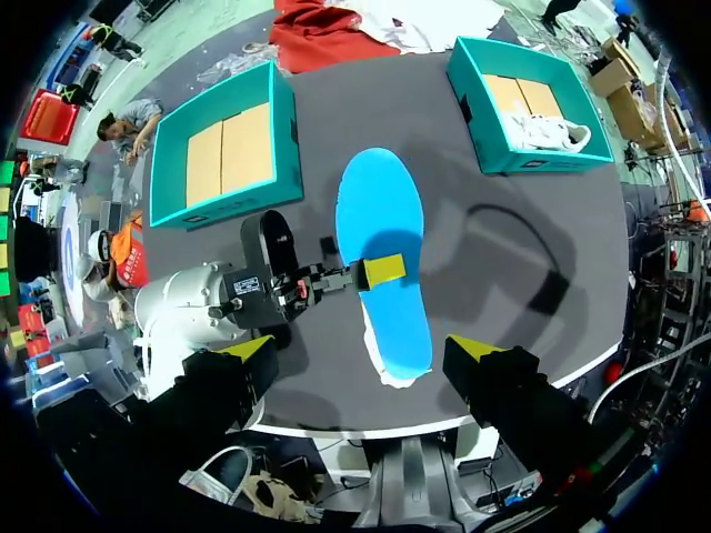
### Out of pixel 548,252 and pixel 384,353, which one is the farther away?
Pixel 548,252.

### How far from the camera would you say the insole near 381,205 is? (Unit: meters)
0.227 m.

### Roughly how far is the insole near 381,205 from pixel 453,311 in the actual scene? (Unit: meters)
0.352 m.

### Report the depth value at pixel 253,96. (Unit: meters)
0.442 m.

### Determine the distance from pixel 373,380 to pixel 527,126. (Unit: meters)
0.672 m.

